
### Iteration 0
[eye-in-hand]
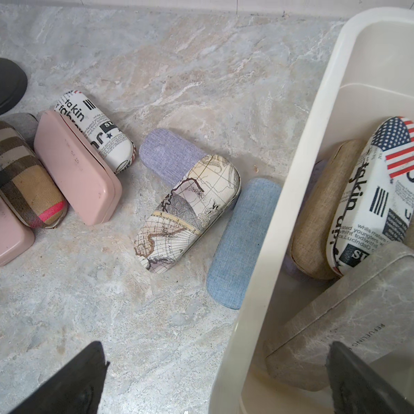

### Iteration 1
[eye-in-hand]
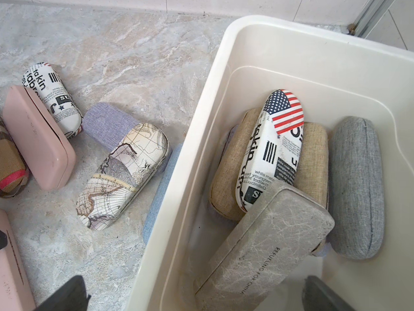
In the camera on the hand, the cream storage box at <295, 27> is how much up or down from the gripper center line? 10.0 cm up
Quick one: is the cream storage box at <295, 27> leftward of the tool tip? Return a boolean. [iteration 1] False
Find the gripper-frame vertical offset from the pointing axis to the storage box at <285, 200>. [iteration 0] 3.4 cm up
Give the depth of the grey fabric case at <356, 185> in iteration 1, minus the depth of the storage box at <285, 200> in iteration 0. 9.8 cm
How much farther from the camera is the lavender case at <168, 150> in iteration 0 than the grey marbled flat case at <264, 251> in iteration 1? 10.7 cm
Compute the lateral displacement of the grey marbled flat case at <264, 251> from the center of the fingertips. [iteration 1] 7.0 cm to the right
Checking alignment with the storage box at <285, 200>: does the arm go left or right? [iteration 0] Right
